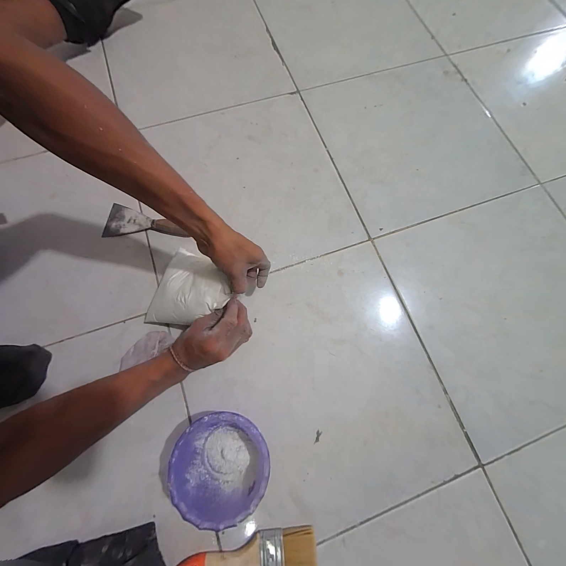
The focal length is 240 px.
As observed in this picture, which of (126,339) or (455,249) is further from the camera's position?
(455,249)

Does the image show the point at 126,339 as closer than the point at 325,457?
No

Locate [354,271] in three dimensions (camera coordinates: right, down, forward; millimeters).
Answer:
(134, -21, 444)

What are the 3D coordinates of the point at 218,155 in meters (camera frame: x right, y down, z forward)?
(-0.138, -0.270, 0.507)

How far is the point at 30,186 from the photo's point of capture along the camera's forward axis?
466mm

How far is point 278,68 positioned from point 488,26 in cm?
59.5

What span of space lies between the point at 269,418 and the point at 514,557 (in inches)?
15.20

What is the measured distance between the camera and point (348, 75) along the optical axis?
1.913ft

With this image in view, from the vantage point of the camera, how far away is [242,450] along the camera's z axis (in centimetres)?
35.3

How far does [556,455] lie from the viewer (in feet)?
1.238

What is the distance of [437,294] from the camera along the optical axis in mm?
437

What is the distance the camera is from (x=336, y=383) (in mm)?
391

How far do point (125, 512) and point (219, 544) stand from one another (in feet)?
0.460

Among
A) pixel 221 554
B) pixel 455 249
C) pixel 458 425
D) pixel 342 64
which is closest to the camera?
pixel 221 554

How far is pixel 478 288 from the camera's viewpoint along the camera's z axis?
1.441 ft

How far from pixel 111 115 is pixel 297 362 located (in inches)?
15.34

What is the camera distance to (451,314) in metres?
0.428

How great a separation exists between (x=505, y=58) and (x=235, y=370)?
0.991 m

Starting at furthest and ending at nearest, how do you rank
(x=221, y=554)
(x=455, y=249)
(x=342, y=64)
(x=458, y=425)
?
(x=342, y=64) → (x=455, y=249) → (x=458, y=425) → (x=221, y=554)

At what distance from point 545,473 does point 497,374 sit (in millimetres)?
151

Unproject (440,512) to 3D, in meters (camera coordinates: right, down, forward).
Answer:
(0.232, 0.339, 0.352)

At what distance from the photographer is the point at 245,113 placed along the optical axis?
21.14 inches

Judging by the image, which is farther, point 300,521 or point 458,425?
point 458,425
